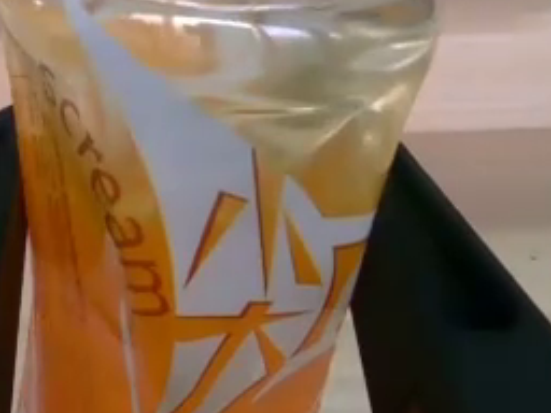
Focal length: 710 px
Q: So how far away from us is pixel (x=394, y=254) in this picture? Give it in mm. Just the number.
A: 100
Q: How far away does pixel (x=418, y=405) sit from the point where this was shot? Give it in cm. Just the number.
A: 8.9
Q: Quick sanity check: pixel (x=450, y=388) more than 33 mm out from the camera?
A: Yes
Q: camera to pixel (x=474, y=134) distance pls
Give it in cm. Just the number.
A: 55.4
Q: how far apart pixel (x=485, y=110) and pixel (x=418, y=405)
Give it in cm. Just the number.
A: 48.8
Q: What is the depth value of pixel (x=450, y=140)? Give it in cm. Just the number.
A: 54.5
